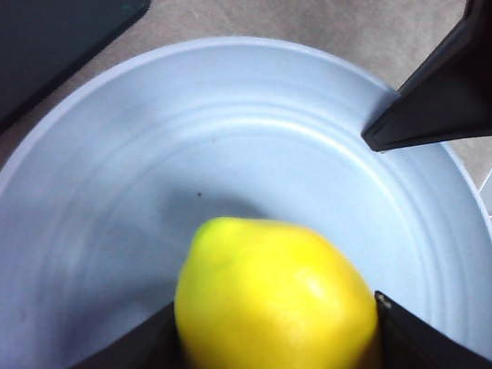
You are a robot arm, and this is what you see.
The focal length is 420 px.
### State the lateral offset of the plate at x=241, y=126 with respect to the gripper tips. Answer in a sentence.
It comes to 2.1 cm to the left.

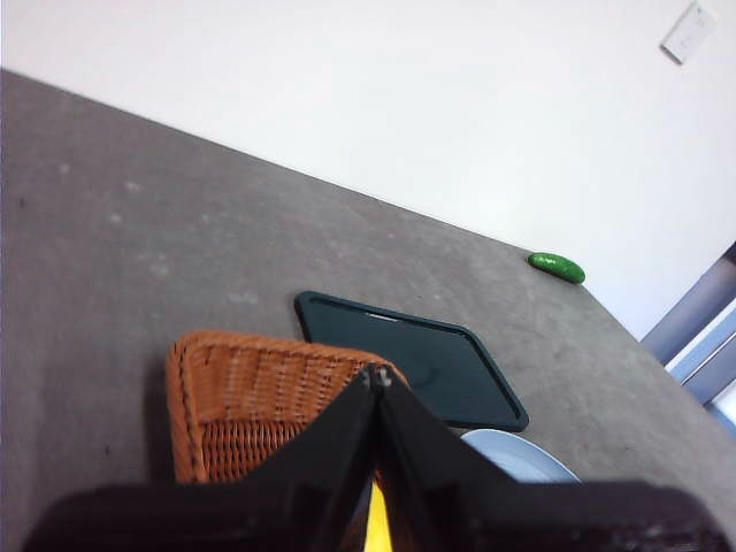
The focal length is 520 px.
### State the lateral offset of the basket at x=244, y=391 with respect to the gripper tips. Answer in a sentence.
It comes to 9.6 cm to the left.

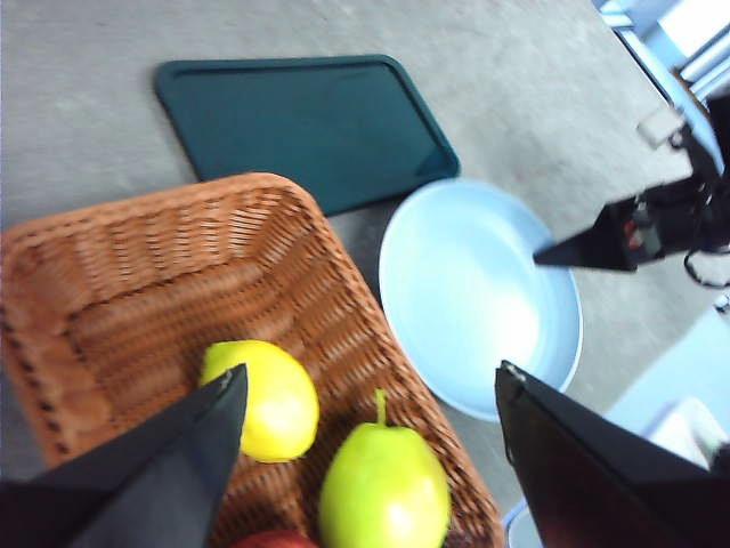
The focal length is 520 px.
### State the lateral offset of the basket at x=120, y=290 with respect to the gripper tips. Answer in a sentence.
It comes to 15.8 cm to the left.

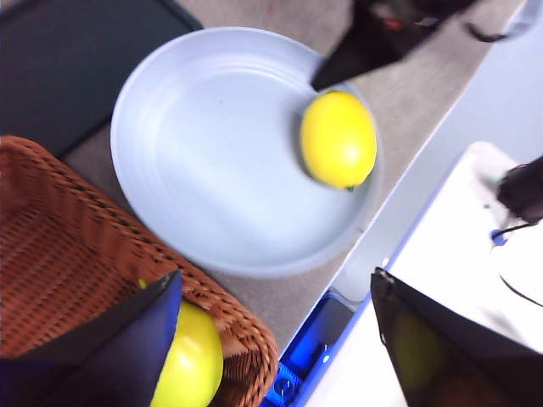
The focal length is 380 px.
### State the lateral offset of the lemon at x=191, y=375 with respect to the gripper tips. Answer in a sentence.
It comes to 5.9 cm to the left.

